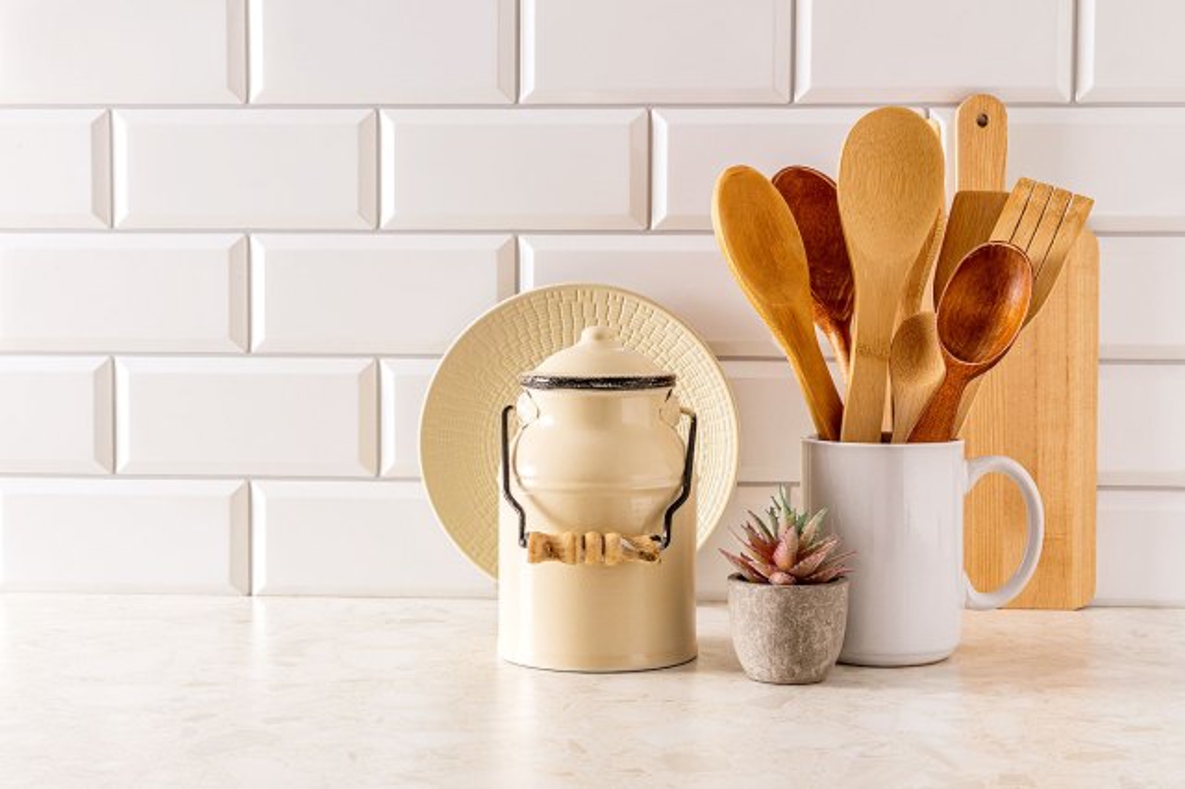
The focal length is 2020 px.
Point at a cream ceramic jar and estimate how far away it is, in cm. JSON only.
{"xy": [595, 515], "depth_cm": 100.3}
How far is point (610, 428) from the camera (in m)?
1.010
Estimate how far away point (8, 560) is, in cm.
120.0
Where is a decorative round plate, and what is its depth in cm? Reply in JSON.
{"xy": [498, 386], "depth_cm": 117.0}
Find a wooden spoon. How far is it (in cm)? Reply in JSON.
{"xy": [884, 241], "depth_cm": 102.4}
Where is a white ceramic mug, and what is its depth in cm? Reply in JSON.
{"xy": [910, 541], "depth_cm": 101.5}
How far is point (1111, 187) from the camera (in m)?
1.159
